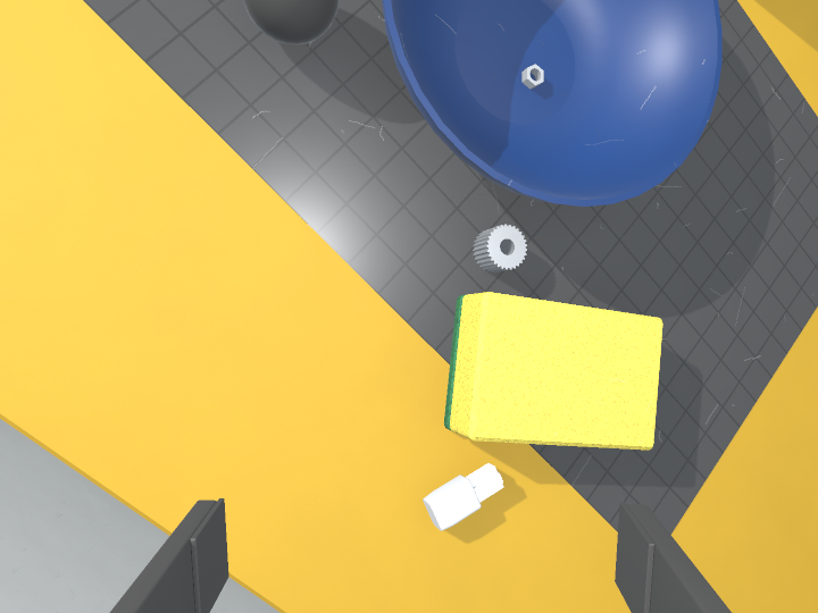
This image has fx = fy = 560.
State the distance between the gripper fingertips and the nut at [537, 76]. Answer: 233 millimeters
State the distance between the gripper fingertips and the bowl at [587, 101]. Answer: 243 millimeters
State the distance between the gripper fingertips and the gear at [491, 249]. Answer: 148 millimeters
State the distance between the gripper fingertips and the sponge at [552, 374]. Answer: 125 millimeters
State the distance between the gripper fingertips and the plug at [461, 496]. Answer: 112 millimeters
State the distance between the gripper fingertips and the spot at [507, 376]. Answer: 108 millimeters
